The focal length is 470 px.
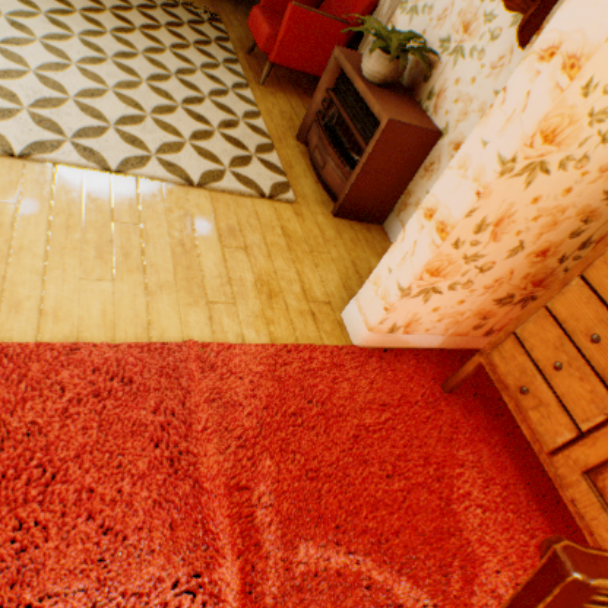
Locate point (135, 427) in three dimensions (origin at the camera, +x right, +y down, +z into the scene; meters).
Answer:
(-0.74, 0.54, 2.02)

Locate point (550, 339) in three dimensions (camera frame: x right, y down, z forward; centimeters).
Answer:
(118, 17, 233)

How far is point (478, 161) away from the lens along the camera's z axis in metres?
2.17

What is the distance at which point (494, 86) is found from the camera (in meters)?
3.12

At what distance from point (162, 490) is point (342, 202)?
2.59 meters

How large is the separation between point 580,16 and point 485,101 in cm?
144

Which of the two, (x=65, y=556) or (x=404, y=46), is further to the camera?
(x=404, y=46)

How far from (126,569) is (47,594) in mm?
256

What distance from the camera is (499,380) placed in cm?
260

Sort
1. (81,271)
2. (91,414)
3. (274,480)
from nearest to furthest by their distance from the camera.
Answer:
(91,414), (274,480), (81,271)

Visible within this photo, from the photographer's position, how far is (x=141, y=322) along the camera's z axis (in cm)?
242

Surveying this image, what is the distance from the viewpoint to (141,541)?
5.77ft

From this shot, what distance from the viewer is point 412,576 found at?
2.12 m

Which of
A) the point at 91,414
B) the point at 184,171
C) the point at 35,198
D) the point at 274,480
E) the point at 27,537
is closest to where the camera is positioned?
the point at 27,537

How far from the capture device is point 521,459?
2855 mm

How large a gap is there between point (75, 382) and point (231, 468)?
80 centimetres

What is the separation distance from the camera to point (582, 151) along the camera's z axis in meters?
2.11

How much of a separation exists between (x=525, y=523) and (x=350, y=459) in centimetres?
105

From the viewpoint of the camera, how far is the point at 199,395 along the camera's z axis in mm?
2217

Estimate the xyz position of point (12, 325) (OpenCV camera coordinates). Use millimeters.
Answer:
(-1366, 98, 2118)

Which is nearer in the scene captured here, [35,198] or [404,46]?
[35,198]

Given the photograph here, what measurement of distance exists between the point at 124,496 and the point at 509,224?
7.06ft

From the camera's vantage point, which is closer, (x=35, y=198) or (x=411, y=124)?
(x=35, y=198)
